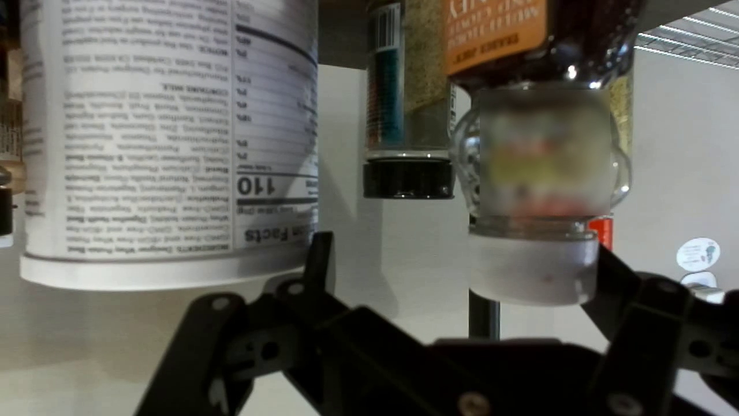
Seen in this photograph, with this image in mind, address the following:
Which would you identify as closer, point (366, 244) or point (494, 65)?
point (494, 65)

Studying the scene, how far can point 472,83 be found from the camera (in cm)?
15.8

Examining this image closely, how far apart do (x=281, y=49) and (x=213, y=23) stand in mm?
21

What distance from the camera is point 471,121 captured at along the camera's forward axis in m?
0.162

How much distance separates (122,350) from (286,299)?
1.324 feet

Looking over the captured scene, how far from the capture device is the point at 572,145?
138 mm

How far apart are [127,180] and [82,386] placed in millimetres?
409

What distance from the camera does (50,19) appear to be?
0.119 meters

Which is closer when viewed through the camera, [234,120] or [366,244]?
[234,120]

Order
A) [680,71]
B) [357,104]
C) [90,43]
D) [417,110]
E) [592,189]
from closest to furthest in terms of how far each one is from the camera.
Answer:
[90,43] → [592,189] → [417,110] → [357,104] → [680,71]

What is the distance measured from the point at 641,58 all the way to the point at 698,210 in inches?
12.03

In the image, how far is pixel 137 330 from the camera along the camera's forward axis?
427 millimetres

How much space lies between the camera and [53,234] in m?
0.120

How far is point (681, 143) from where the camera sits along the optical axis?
0.702 m

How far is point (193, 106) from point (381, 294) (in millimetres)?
436

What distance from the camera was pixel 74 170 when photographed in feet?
0.386

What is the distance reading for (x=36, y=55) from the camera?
4.82 inches

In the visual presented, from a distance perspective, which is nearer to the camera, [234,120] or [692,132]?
[234,120]

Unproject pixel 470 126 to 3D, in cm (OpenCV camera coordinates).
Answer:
(3.8, -3.2, 16.2)

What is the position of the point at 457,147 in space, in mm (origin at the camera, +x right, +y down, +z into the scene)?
(34, -25, 168)

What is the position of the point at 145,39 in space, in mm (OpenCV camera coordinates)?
(-61, -46, 115)

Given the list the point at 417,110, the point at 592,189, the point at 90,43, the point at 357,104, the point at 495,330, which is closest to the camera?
the point at 90,43
